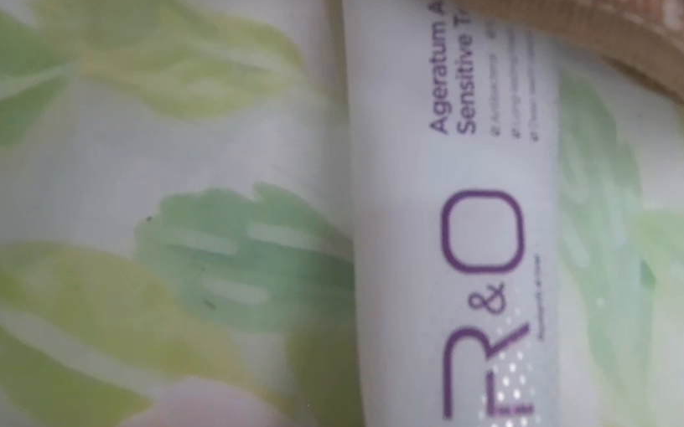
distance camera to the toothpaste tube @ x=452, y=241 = 0.08 m
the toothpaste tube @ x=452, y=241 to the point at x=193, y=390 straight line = 0.05 m
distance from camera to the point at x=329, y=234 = 0.10 m
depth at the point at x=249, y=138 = 0.10 m
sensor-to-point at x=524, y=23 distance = 0.08 m
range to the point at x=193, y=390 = 0.10 m
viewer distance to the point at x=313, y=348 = 0.10 m
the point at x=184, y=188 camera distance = 0.10 m
